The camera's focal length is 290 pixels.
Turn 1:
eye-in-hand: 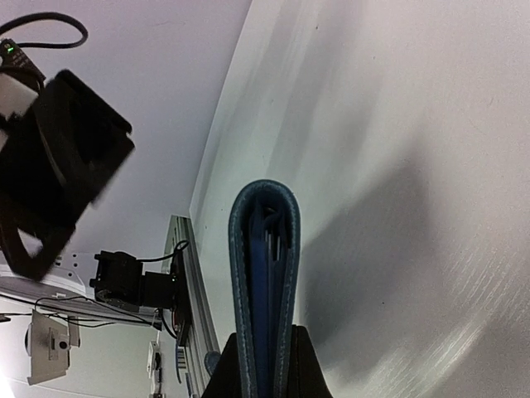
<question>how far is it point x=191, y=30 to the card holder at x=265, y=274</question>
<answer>54.6 centimeters</answer>
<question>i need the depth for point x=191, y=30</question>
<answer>47.3 centimeters</answer>
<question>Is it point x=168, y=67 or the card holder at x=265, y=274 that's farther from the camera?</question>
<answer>point x=168, y=67</answer>
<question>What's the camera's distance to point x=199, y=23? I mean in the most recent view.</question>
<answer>47.2 centimeters</answer>
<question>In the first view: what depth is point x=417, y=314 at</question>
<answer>9.1 centimeters</answer>
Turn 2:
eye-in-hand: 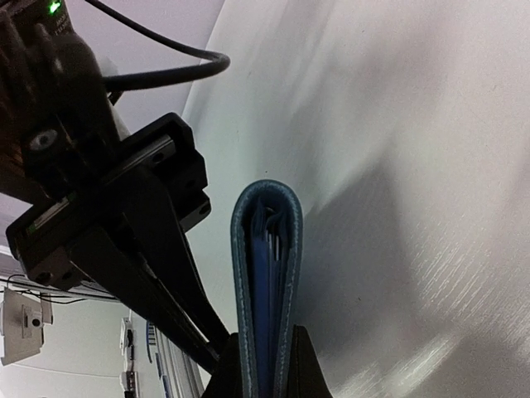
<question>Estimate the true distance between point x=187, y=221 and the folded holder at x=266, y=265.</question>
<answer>9.1 centimeters</answer>
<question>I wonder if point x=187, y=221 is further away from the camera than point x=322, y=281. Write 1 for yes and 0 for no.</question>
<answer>1</answer>
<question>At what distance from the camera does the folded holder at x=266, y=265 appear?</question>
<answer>7.4 centimeters</answer>
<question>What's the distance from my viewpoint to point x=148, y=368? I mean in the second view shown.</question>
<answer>42.3 centimeters</answer>
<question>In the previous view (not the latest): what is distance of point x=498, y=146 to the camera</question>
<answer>7.1 centimeters</answer>
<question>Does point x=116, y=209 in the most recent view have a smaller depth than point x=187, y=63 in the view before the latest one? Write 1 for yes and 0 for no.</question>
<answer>1</answer>
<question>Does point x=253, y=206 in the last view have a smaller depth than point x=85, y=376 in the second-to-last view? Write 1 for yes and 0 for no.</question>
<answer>1</answer>
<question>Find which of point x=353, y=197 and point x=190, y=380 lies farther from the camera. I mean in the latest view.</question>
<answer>point x=190, y=380</answer>
